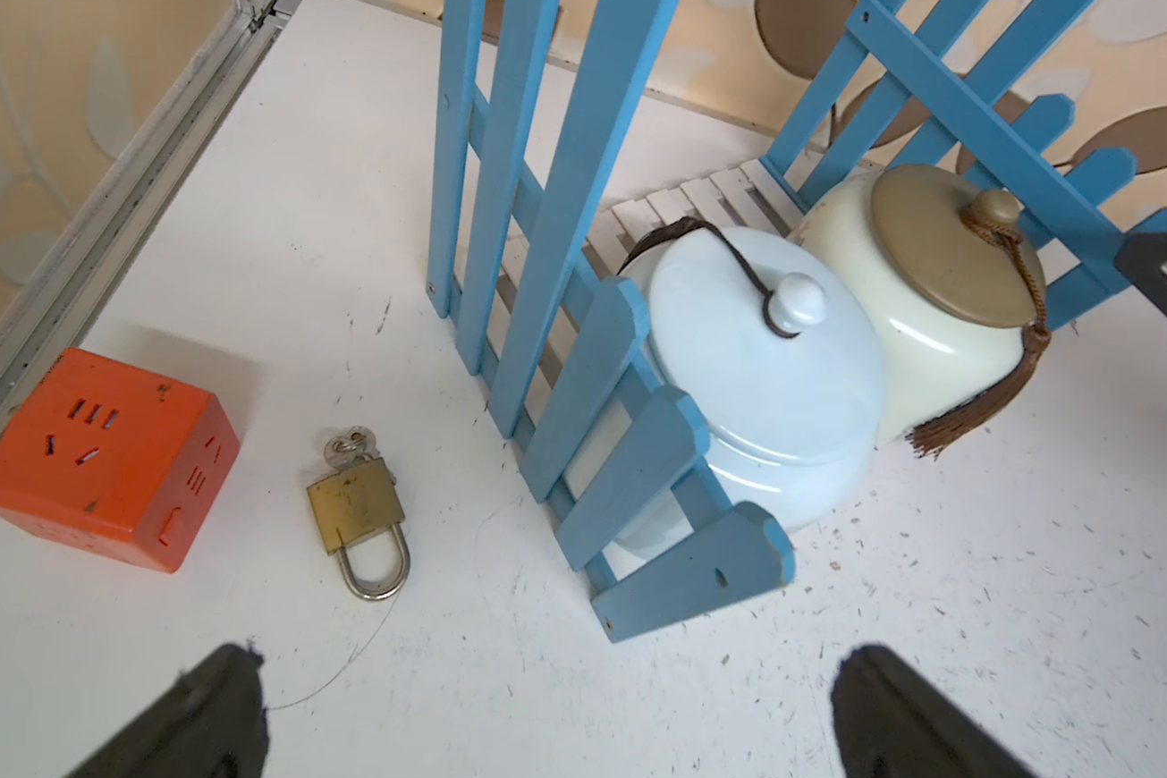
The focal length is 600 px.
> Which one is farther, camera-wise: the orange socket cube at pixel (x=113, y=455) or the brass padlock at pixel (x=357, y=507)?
the brass padlock
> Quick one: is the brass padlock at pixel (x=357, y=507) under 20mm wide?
no
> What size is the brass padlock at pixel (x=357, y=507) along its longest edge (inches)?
3.0in
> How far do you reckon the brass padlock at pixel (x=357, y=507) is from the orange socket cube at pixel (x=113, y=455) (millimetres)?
97mm
